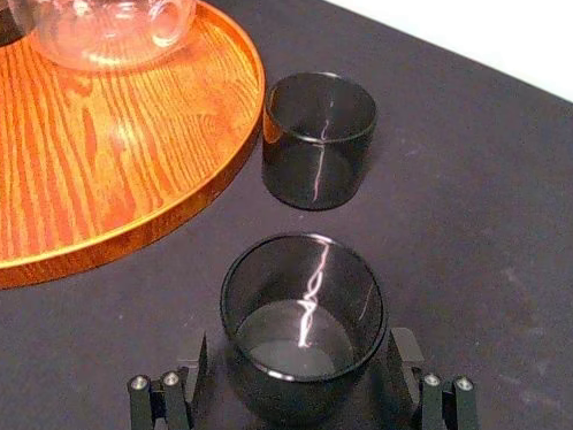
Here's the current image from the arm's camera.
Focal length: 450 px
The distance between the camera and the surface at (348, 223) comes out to 27.5 cm.
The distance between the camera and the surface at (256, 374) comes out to 17.2 cm.
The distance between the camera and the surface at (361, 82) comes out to 37.2 cm.
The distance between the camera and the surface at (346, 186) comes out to 27.3 cm.
